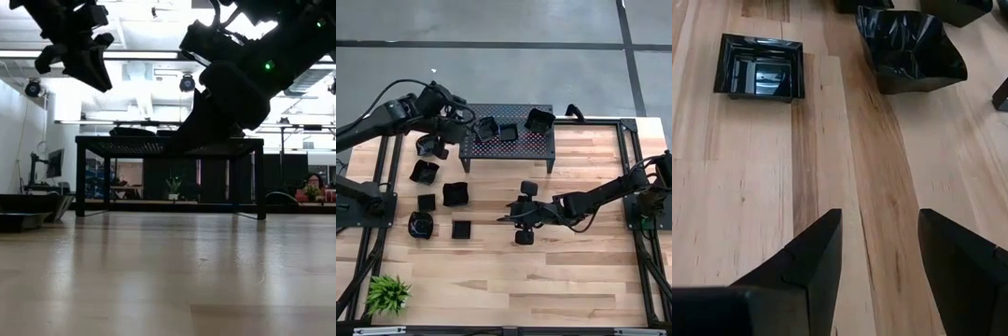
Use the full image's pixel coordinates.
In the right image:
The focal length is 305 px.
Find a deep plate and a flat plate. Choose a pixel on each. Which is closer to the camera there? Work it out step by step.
Deep plate: pixel (910, 47), depth ~ 29.1 cm
Flat plate: pixel (760, 67), depth ~ 23.5 cm
Depths: 23.5 < 29.1
Closer: flat plate
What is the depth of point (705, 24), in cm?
25.6
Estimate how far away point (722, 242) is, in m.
0.173
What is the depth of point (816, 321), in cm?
6.7
